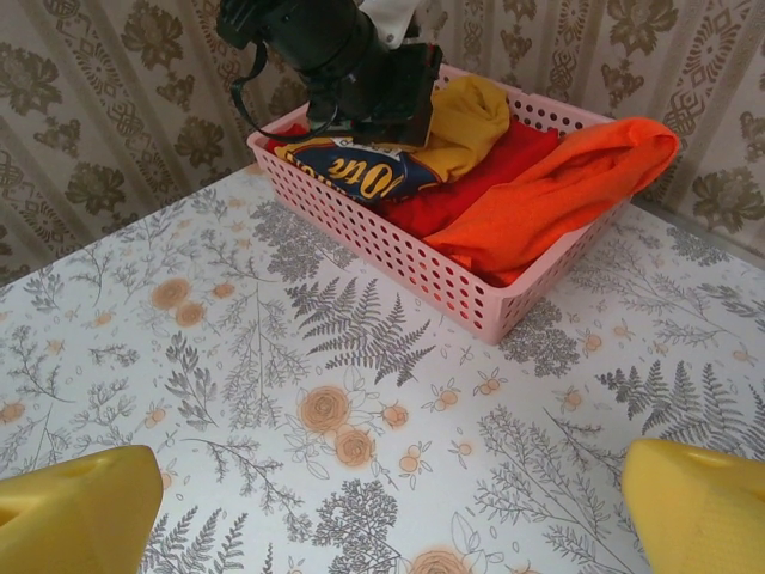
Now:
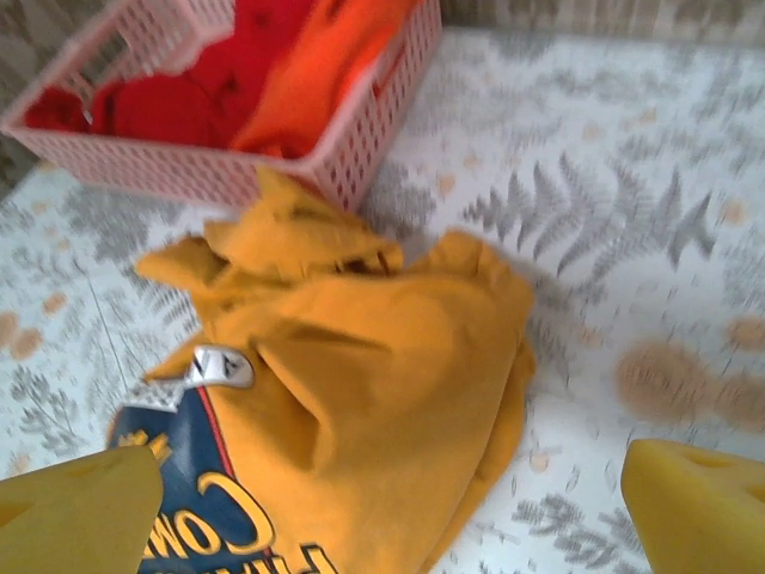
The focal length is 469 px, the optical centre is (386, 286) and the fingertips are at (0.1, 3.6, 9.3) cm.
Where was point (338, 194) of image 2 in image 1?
[505, 317]
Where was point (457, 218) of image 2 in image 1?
[595, 377]
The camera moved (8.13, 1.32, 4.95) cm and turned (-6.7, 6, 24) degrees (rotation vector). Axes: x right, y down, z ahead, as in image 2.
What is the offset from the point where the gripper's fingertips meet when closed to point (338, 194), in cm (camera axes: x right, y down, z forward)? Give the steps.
Match in image 1: (505, 317)
Lens distortion: small
Without the rotation = (505, 317) rotated by (6.7, -6, -24) degrees = (447, 223)
Disparity in x = 447 - 338 = 109 px
Pixels from centre = 447 - 386 = 61 px
Depth = (focal length * move right - pixels from centre * move ahead) / disparity = (469 * 8.13 - 61 * 4.95) / 109 = (3812.97 - 301.95) / 109 = 3511.02 / 109 = 32.2 cm
Right of the camera = (x - centre x) * depth / focal length = (338 - 386) * 32.2 / 469 = -3.3 cm
Down from the camera = (y - centre y) * depth / focal length = (194 - 286) * 32.2 / 469 = -6.3 cm
From the fingertips = (right, down, depth) - fingertips = (-3.3, -6.3, 32.2) - (0.1, 3.6, 9.3) = (-3.4, -9.9, 22.9) cm
Would closing now pinch that exact spot? no
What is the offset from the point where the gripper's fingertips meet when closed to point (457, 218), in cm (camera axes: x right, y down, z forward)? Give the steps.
Match in image 1: (595, 377)
Lens distortion: small
Without the rotation = (595, 377) rotated by (6.7, -6, -24) degrees = (546, 242)
Disparity in x = 546 - 457 = 89 px
Pixels from centre = 546 - 386 = 160 px
Depth = (focal length * move right - pixels from centre * move ahead) / disparity = (469 * 8.13 - 160 * 4.95) / 89 = (3812.97 - 792) / 89 = 3020.97 / 89 = 33.9 cm
Right of the camera = (x - centre x) * depth / focal length = (457 - 386) * 33.9 / 469 = 5.1 cm
Down from the camera = (y - centre y) * depth / focal length = (218 - 286) * 33.9 / 469 = -4.9 cm
From the fingertips = (right, down, depth) - fingertips = (5.1, -4.9, 33.9) - (0.1, 3.6, 9.3) = (5.0, -8.5, 24.6) cm
Would closing now pinch that exact spot? no
